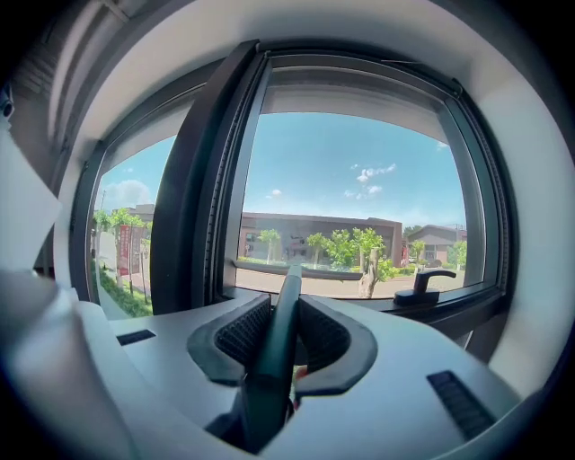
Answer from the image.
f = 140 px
1. What's the spatial distance between the point at 208,287 and the point at 236,188? (Unit: cm)
18.7
2. what depth is the point at 194,114 at
(Unit: cm)
20.4
3. Quick one: depth of the point at 182,240? (Unit: cm)
18.6
4. Is the point at 236,188 in excess of 10 centimetres from the lens?
yes
